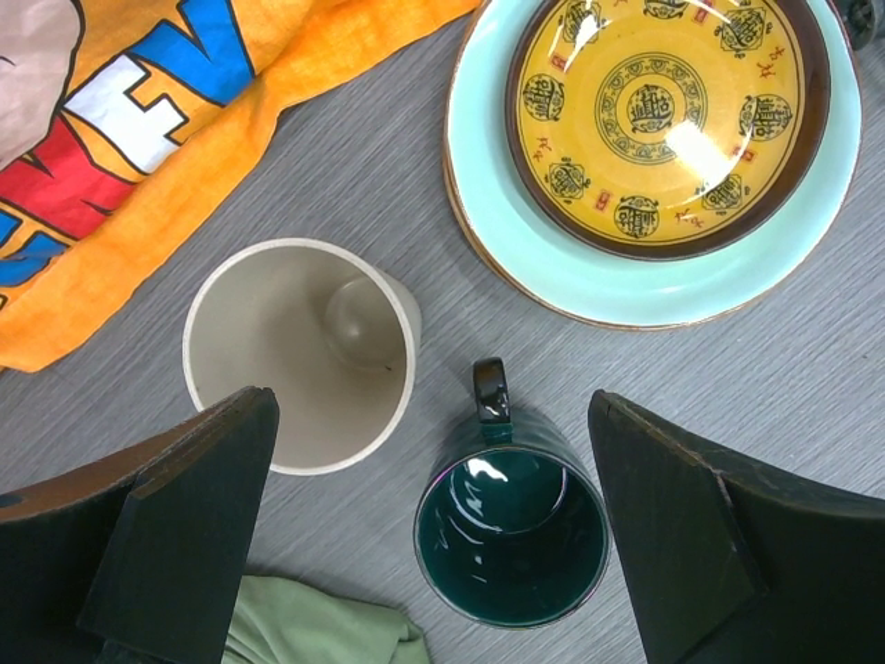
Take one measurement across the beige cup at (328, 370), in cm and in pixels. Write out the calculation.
Actual size ≈ 8.7 cm
Edges: (202, 286), (400, 418)
Size in pixels = √((400 - 202)² + (418 - 286)²) = 238 px
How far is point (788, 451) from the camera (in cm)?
31.1
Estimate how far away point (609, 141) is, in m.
0.275
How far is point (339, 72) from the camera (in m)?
0.303
